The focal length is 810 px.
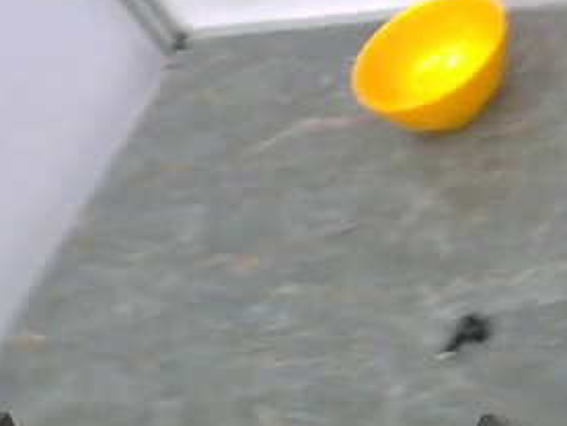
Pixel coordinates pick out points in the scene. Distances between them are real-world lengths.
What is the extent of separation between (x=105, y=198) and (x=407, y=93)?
0.34 metres

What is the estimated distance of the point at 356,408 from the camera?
0.50 meters

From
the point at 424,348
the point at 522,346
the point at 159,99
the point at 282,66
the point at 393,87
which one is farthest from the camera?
the point at 159,99

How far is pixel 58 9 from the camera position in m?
0.88

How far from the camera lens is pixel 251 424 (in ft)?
1.77

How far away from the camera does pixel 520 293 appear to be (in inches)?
19.46

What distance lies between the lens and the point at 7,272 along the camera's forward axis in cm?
85.6

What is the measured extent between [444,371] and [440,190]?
0.15m

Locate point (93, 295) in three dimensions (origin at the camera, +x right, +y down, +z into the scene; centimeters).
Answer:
(-17.4, 7.6, 72.8)

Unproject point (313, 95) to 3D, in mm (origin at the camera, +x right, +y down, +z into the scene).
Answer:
(26, -102, 734)

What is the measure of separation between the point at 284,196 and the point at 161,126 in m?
0.23

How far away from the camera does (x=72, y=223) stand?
0.82m

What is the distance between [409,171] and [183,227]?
215mm

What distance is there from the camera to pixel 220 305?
63.0cm

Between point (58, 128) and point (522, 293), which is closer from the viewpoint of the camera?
point (522, 293)

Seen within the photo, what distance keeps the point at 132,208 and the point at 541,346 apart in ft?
1.44

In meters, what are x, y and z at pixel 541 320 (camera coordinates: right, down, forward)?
(0.152, 0.064, 0.475)

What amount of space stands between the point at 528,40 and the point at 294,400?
324mm

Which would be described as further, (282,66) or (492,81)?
(282,66)

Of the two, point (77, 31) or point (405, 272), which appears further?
point (77, 31)

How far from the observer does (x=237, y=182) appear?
71.5cm

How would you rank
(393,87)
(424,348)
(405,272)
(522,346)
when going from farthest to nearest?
(393,87), (405,272), (424,348), (522,346)

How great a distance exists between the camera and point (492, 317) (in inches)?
19.43
